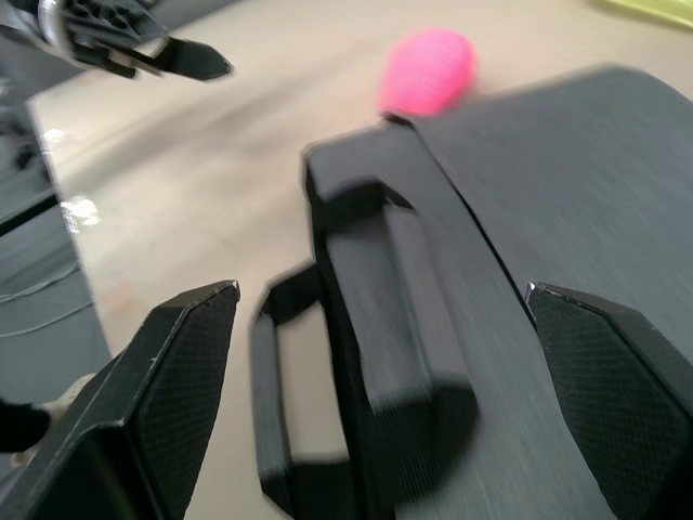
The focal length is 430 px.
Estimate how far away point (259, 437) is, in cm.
21.6
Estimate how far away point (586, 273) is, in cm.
19.1
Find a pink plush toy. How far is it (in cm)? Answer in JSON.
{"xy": [427, 73], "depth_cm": 34.9}
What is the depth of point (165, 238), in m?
0.348
